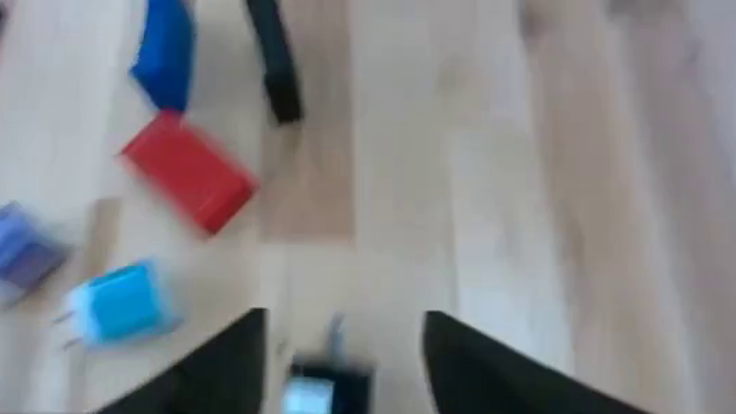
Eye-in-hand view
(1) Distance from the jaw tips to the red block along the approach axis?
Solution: 11.2 cm
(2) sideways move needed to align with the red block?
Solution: left by 5.6 cm
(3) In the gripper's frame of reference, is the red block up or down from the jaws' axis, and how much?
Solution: up by 1.1 cm
